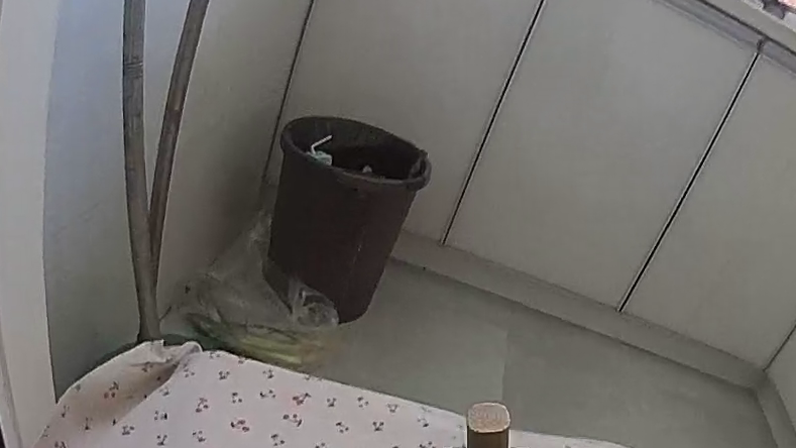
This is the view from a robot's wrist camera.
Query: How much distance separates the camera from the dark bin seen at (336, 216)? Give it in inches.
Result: 36.7 in
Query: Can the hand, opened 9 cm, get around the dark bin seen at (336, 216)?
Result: no
